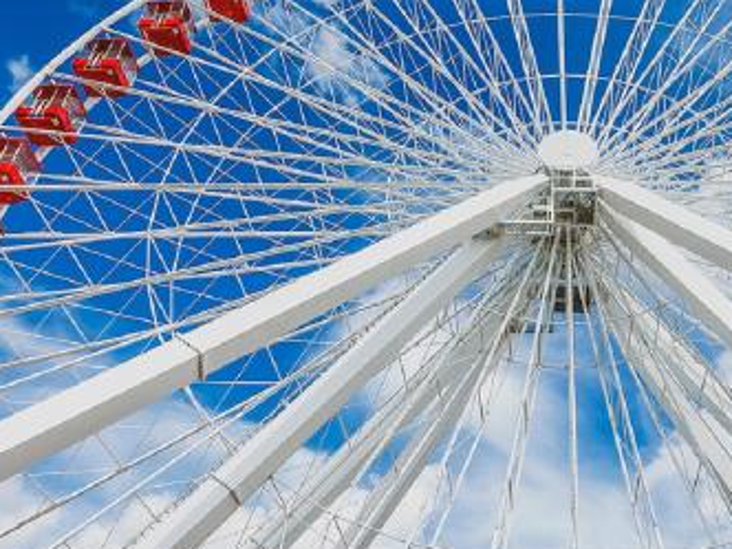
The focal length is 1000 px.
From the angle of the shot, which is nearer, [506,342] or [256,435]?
[256,435]

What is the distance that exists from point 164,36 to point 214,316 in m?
8.32

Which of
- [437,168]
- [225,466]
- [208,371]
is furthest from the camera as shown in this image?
[437,168]

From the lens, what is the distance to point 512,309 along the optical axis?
2015 centimetres

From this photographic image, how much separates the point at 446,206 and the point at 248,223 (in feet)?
12.3

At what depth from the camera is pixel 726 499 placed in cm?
1801

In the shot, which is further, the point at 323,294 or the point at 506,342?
the point at 506,342

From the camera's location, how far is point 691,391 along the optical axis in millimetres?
18451

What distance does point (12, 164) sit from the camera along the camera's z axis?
834 inches

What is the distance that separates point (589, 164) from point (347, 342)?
18.8 feet

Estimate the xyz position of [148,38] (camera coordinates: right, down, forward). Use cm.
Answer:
(-437, -490, 2257)

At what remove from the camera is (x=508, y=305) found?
20.6 metres

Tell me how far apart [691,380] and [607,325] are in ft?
8.07

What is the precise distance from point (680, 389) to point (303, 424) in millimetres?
7471

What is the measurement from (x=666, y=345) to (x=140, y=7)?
1308 centimetres

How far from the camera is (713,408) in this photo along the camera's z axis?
1764 centimetres

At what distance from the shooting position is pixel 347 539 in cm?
1887

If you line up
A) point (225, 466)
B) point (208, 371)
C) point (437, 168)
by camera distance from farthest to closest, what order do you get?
point (437, 168) → point (225, 466) → point (208, 371)

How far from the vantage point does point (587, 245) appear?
1983 cm

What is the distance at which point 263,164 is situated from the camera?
2032 centimetres

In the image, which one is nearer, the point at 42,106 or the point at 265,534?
the point at 265,534

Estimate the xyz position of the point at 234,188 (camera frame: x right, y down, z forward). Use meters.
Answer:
(-2.36, -1.60, 19.90)

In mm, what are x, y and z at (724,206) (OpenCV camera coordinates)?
(7046, -1376, 18995)
